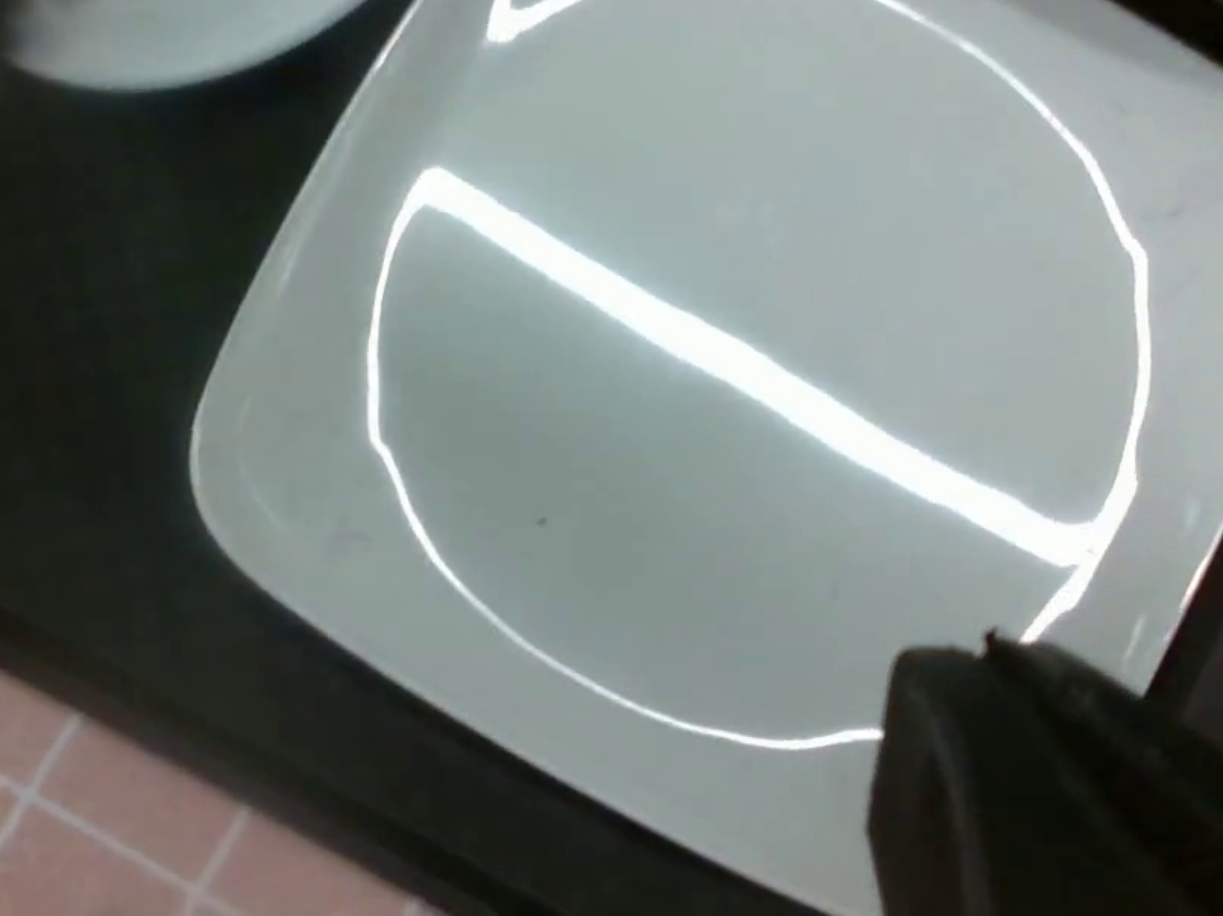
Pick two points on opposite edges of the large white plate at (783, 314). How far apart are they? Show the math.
Physical size ≈ 25.3 cm
Opposite edges: (348, 113), (1190, 590)
Size in pixels = √((1190 - 348)² + (590 - 113)²) = 968 px
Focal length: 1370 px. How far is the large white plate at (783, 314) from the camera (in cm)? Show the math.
Distance = focal length · physical size / size in pixels = 1370 · 25.3 / 968 = 35.8 cm
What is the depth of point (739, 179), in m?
0.364
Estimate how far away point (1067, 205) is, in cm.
37.0
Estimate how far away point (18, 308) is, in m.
0.346
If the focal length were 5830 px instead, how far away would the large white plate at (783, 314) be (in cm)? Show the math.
Distance = focal length · physical size / size in pixels = 5830 · 25.3 / 968 = 152.4 cm
